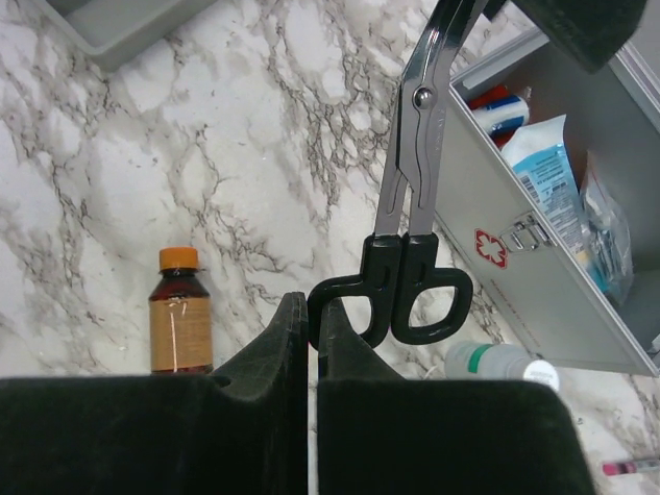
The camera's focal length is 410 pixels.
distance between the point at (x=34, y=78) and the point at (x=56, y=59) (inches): 1.0
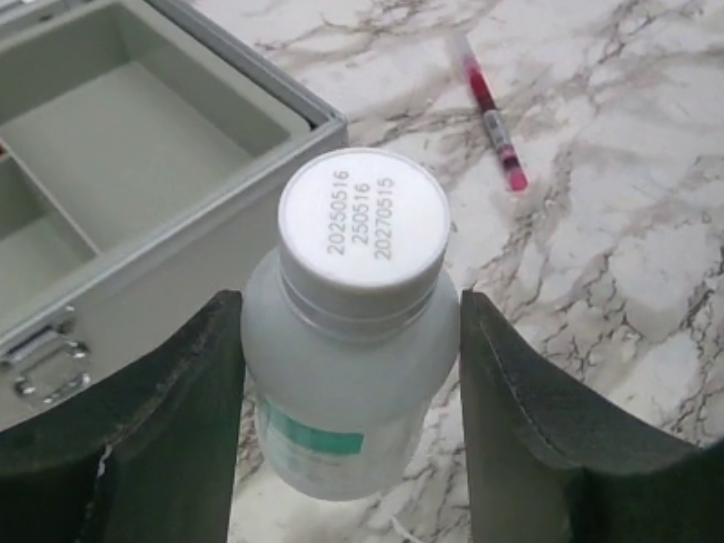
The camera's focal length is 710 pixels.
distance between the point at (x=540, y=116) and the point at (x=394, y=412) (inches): 13.1
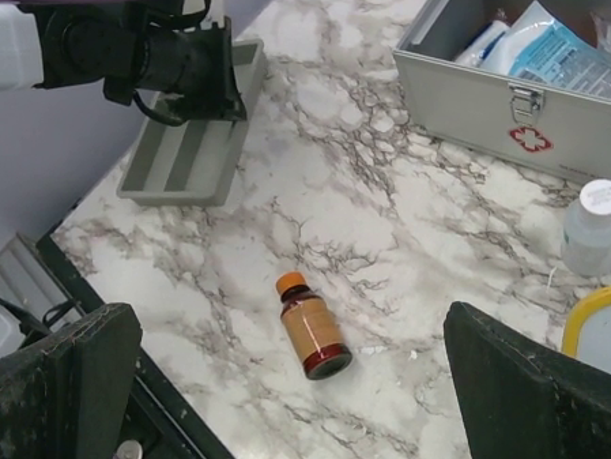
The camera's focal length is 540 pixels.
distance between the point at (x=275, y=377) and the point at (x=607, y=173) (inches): 13.6
